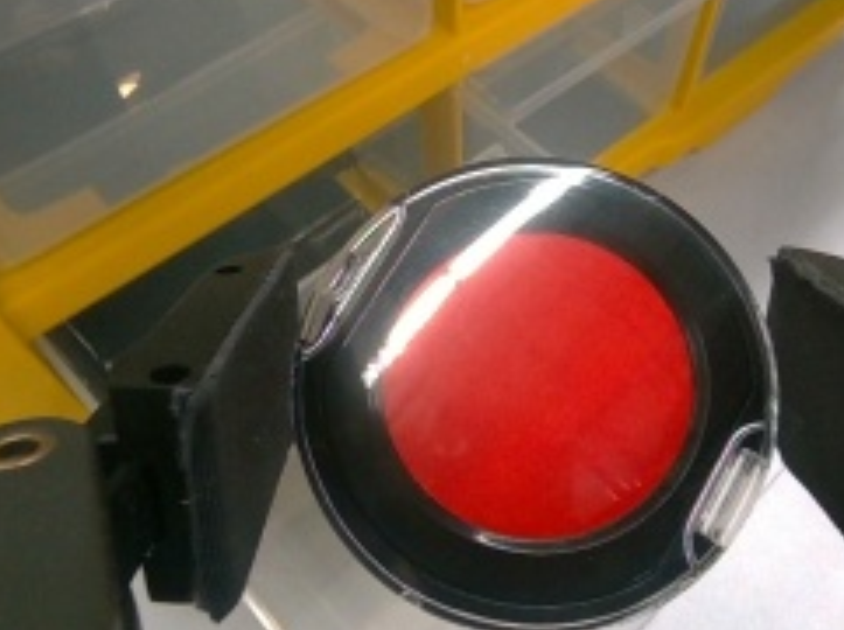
### What's the distance from my viewpoint to the red disc at [537, 376]?
[A] 9.0 centimeters [B] 19.7 centimeters
[A]

### How wide does the red disc at [537, 376] measure?
[A] 3.6 centimeters [B] 7.0 centimeters
[A]

